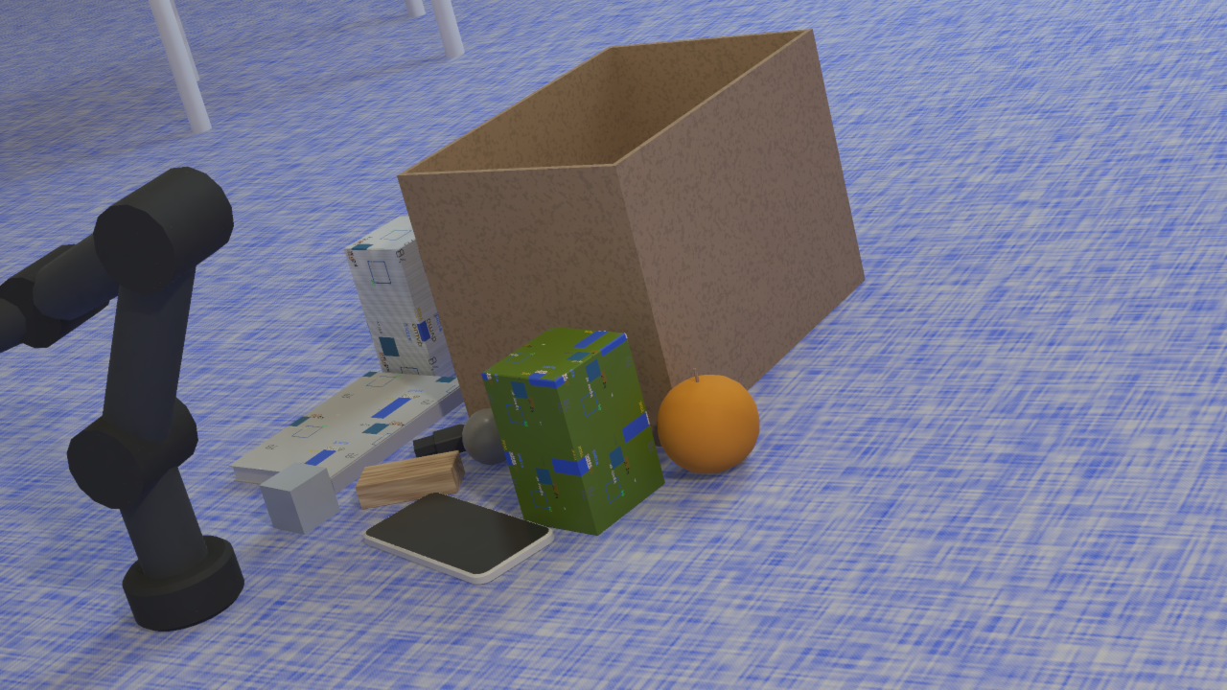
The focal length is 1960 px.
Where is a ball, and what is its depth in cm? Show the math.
Position in the image: (483, 438)
Opposite edges: (473, 414), (488, 464)
Span in pixels = √((488 − 473)² + (464 − 414)²) = 52 px
Real span ≈ 3.9 cm
Distance from the camera = focal length × real span ÷ span in pixels = 1960 × 3.9 ÷ 52 = 147.0 cm
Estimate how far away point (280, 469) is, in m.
1.538
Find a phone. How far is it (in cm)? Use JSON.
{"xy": [459, 538], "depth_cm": 136.2}
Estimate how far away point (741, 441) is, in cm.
134.8
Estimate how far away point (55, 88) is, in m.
3.390
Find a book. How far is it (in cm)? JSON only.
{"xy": [355, 427], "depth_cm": 157.9}
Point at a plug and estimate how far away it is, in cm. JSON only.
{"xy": [440, 442], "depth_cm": 151.2}
